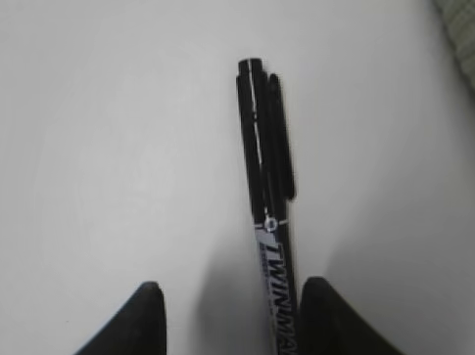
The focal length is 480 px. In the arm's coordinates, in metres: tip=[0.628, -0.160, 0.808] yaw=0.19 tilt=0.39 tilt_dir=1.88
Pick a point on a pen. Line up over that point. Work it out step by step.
Pen: pixel (262, 121)
Going straight down, the gripper lands at: (236, 292)
Offset right in the picture ≈ 0.008 m
Offset up in the picture ≈ 0.052 m
Picture right, in the arm's axes = (cos(yaw), sin(yaw)) = (cos(0.19), sin(0.19)) = (0.982, 0.189)
Picture up, in the arm's axes = (-sin(yaw), cos(yaw)) = (-0.189, 0.982)
Move = offset right · picture right + offset up · picture up = 0.008 · (0.982, 0.189) + 0.052 · (-0.189, 0.982) = (-0.002, 0.053) m
Target = tip + move = (0.628, -0.160) + (-0.002, 0.053) = (0.626, -0.107) m
Length of the move = √((-0.002)² + 0.053²) = 0.053 m
Lined up to begin with (within 0.02 m)? 0.053 ≥ 0.02, so no
